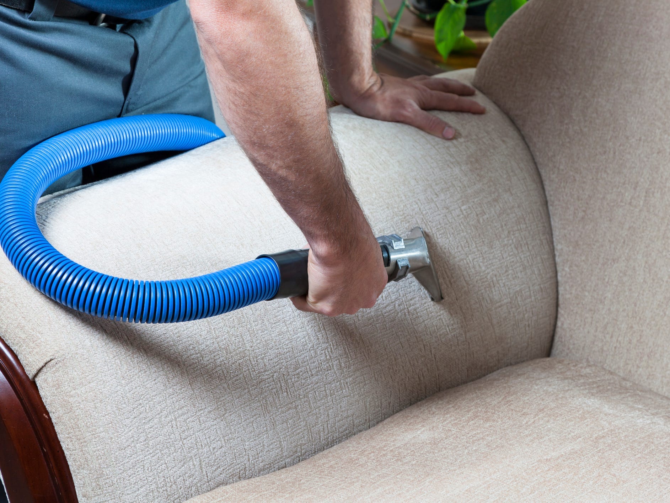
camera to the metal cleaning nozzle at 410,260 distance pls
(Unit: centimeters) Around 111.9 cm.
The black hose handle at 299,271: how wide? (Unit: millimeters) Around 49 mm.
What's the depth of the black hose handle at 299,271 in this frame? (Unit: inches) Around 40.2 in.
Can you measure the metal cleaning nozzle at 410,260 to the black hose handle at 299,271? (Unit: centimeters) Around 16.2 cm.
